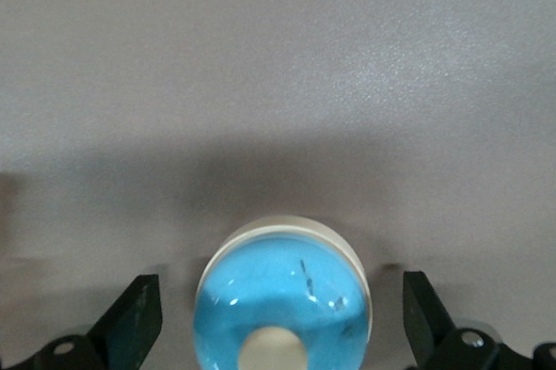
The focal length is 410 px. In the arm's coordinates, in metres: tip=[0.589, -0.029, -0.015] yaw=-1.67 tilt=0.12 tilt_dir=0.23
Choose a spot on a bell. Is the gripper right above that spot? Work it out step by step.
Bell: pixel (283, 310)
Where the gripper would land: (281, 280)
Offset right in the image ≈ 0.004 m
Offset up in the image ≈ 0.006 m, ignoring height (the point only appears below the landing spot because of the viewpoint)
Image right, in the arm's axes = (cos(yaw), sin(yaw)) = (cos(-1.67), sin(-1.67)) = (-0.099, -0.995)
Image up, in the arm's axes = (-sin(yaw), cos(yaw)) = (0.995, -0.099)
Move = offset right * image right + offset up * image up = 0.004 * (-0.099, -0.995) + 0.006 * (0.995, -0.099) = (0.006, -0.005) m
New position = tip + move = (0.589, -0.029) + (0.006, -0.005) = (0.595, -0.034) m
Distance to move = sqrt(0.006^2 + (-0.005)^2) = 0.008 m
Lined up (within 0.02 m)? 0.008 < 0.02, so yes
